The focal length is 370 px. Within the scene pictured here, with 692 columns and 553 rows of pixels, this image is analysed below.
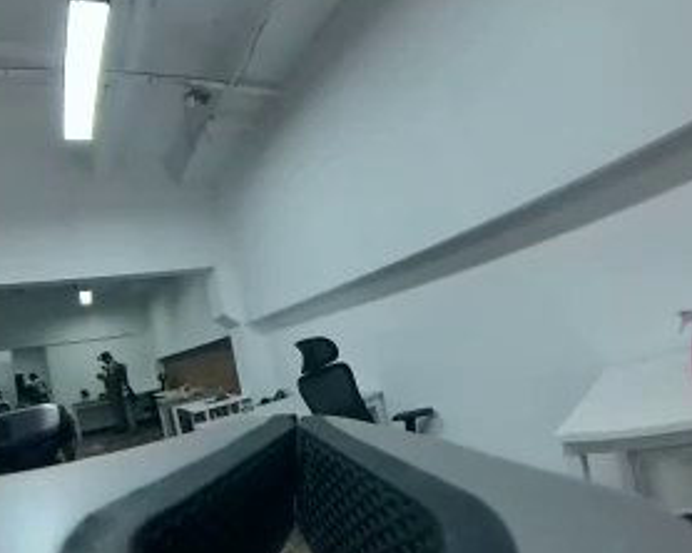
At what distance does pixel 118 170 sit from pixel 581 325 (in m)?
3.98

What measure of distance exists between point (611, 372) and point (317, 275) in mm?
1802

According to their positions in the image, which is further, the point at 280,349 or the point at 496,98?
the point at 280,349

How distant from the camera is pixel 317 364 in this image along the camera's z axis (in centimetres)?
212.2

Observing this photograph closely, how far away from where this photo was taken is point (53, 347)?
14.311ft

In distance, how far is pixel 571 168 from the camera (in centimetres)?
127.1

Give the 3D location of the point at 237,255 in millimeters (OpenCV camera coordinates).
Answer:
(-1076, -204, 3621)

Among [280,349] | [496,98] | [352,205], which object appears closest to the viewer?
[496,98]

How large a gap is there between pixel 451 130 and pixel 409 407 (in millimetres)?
1587

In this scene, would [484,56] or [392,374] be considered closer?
[484,56]

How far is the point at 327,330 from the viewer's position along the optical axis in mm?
2857

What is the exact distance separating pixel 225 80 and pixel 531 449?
3.02 metres

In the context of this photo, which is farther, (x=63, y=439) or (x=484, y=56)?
(x=484, y=56)

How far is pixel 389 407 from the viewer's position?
7.851 ft

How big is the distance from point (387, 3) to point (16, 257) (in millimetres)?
3511

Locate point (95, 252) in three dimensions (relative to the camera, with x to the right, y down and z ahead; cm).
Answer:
(-229.6, -18.2, 299.5)

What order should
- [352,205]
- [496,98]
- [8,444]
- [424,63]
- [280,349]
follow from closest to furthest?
[8,444], [496,98], [424,63], [352,205], [280,349]

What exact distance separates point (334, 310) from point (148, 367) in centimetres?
388.2

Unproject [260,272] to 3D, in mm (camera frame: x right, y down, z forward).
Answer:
(-755, -27, 3249)

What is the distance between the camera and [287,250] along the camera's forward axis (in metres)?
2.86

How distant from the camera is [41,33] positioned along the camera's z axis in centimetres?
171.2

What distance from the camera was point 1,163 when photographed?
2557 mm

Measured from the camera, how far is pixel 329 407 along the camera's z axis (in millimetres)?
1965
